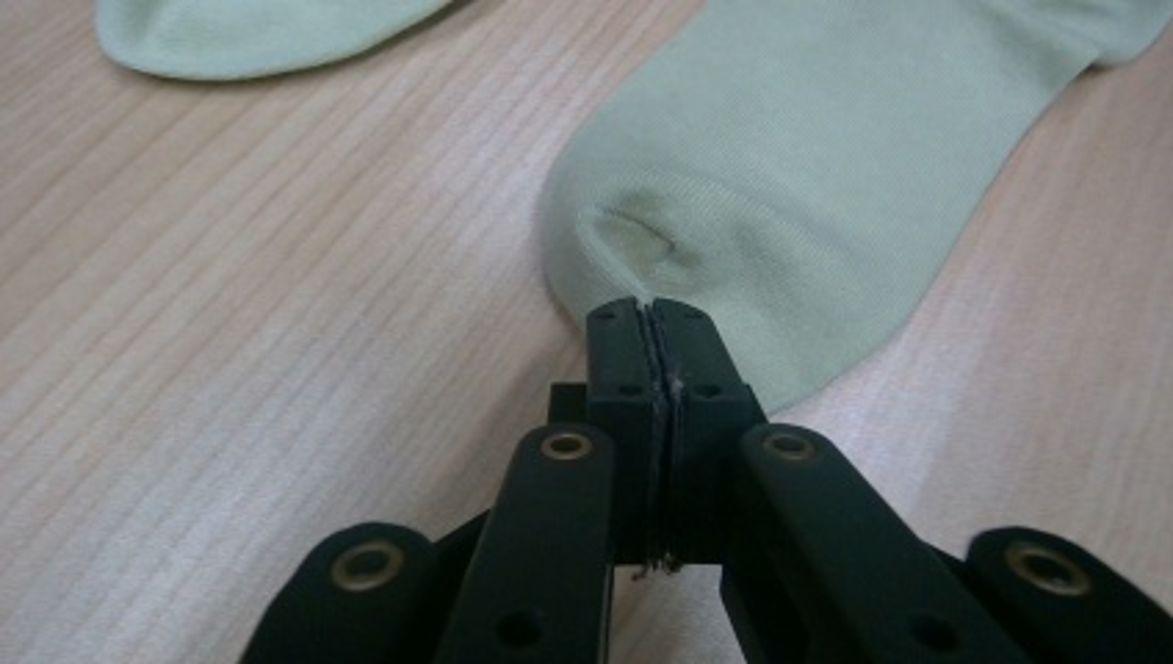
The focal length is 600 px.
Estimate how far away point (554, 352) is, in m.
0.113
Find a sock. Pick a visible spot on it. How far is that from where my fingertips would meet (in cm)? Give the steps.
Where the fingertips would meet: pixel (641, 366), depth ≈ 11.2 cm
Sock: pixel (206, 40), depth ≈ 13.3 cm
Ahead = object depth - fingertip depth = 13.3 - 11.2 = 2.1 cm
Right of the fingertips ≈ -9.5 cm
Down from the fingertips ≈ -7.2 cm
Distance = √(ahead² + right² + down²) = √(2.1² + (-9.5)² + (-7.2)²) = 12.1 cm
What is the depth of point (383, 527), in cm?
6.3
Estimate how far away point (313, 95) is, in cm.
13.0
